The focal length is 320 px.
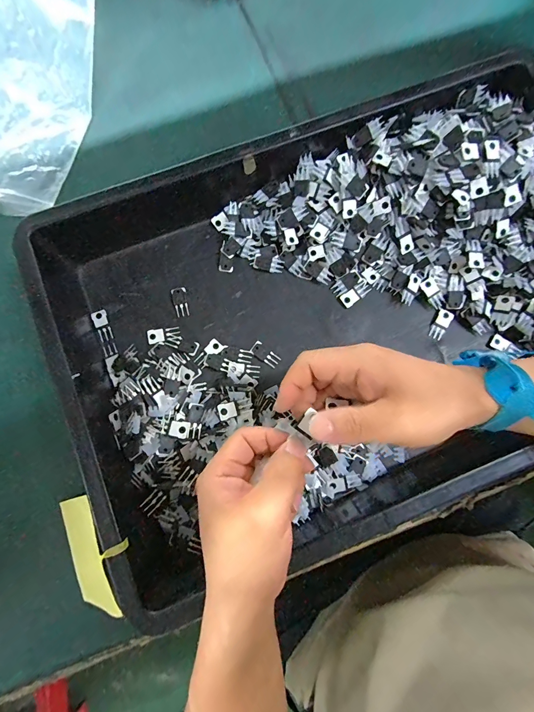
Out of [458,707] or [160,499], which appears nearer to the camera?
[458,707]

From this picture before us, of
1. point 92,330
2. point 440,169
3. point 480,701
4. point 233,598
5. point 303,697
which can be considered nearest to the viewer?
point 233,598

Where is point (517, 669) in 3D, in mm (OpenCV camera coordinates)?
(164, 205, 213)

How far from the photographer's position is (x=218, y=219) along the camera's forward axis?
0.370m

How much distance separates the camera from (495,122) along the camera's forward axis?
32.5 cm

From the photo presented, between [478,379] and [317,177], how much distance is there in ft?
0.839

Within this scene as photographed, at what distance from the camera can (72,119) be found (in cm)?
40.9

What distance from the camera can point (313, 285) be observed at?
0.368 metres

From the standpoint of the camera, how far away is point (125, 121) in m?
0.412

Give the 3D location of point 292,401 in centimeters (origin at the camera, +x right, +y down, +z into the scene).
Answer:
(1.8, 3.3, 23.9)

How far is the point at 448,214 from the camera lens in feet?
1.107

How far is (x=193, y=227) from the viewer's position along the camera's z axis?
1.235ft

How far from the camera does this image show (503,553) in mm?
392

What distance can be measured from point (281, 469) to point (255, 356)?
16.4cm

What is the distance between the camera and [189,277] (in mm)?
368

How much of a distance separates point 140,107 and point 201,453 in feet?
1.430

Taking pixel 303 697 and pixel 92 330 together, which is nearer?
pixel 92 330

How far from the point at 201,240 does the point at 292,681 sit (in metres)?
0.565

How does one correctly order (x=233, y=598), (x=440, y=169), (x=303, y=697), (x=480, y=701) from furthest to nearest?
(x=303, y=697) → (x=440, y=169) → (x=480, y=701) → (x=233, y=598)

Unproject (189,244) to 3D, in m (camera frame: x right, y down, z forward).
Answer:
(-0.090, -0.129, 0.375)

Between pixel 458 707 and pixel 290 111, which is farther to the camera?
pixel 290 111

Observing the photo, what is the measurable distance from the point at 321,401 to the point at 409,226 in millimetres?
214

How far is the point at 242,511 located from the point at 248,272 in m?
0.257
